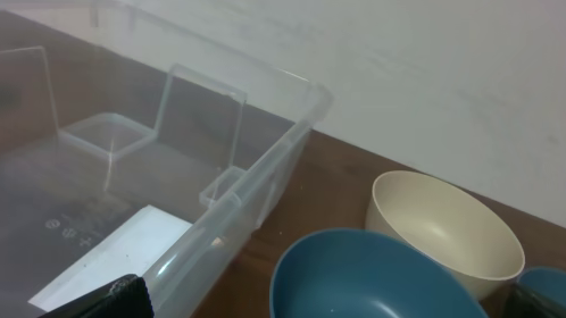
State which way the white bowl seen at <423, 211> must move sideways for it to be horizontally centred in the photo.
Left
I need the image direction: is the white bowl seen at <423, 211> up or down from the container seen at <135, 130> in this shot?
Down
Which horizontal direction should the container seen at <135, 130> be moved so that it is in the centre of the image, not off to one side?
Right
